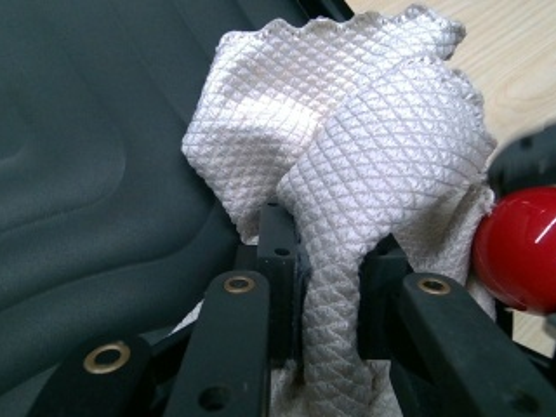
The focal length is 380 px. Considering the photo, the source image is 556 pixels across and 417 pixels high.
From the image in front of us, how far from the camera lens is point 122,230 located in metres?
0.139

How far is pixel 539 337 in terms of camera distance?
0.690 feet

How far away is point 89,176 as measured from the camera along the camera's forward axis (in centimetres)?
14.4

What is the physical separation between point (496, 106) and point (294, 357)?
0.975 ft

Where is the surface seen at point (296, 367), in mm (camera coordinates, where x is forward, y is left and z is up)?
(88, -4, -37)

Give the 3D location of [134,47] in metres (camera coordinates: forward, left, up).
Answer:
(0.165, 0.063, 0.070)

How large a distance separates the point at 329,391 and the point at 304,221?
0.038 meters

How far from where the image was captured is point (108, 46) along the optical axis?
163 mm

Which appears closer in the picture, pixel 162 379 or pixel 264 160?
pixel 162 379

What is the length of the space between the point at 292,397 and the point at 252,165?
65 mm

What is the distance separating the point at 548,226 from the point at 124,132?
0.474 ft

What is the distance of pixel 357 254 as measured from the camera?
0.081 m

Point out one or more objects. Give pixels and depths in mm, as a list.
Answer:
- red ball (553,249): 80 mm
- cloth (364,164): 84 mm

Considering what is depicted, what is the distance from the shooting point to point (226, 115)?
111mm

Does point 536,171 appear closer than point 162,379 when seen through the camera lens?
No

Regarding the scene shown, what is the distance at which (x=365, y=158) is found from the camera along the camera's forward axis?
0.276ft

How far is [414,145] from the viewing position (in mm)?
82

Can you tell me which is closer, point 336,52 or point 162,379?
point 162,379
